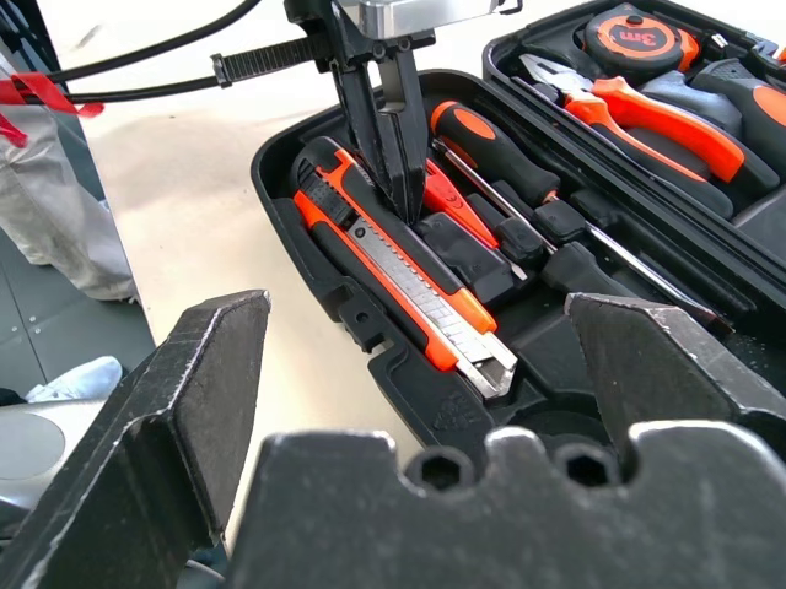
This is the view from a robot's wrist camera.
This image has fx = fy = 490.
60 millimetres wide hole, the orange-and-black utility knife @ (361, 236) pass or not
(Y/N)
Y
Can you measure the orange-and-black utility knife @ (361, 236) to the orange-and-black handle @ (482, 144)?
approx. 77 millimetres
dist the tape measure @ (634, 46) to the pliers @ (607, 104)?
approx. 52 millimetres
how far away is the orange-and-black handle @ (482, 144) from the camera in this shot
approx. 231 millimetres
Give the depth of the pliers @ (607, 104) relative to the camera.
approx. 243 millimetres
